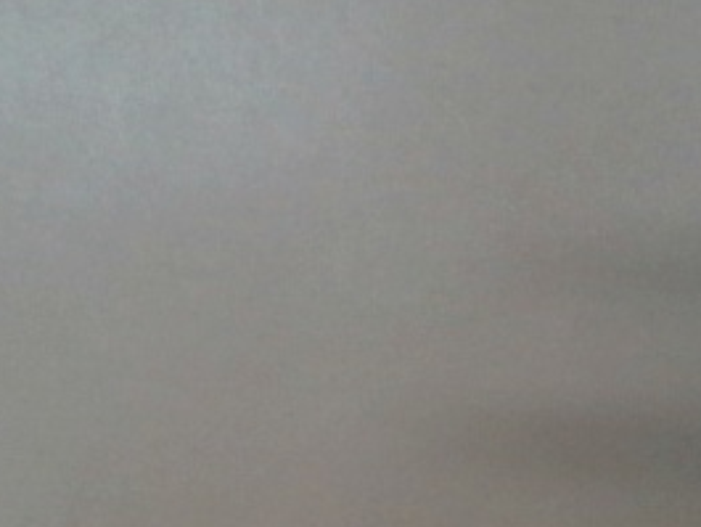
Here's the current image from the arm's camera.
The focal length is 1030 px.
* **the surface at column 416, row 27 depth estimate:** 0.534 m
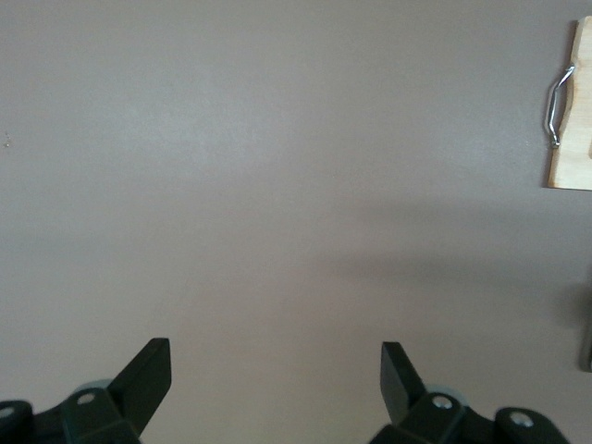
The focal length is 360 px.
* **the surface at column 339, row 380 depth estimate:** 0.617 m
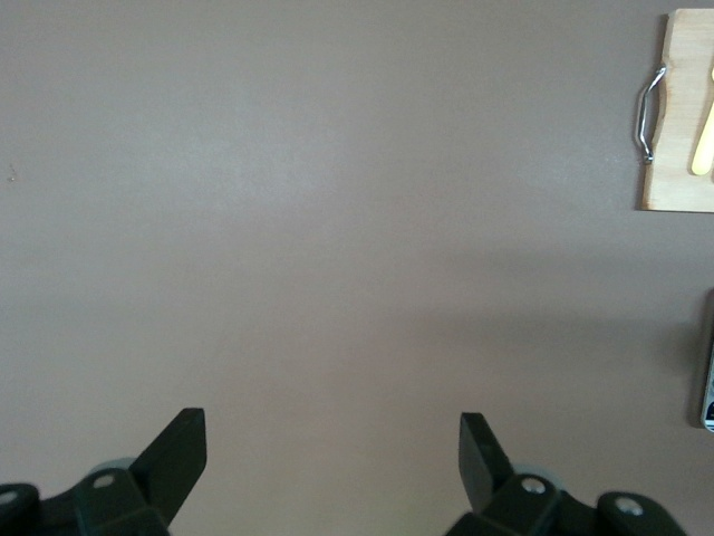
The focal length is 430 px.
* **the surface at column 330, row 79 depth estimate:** 0.554 m
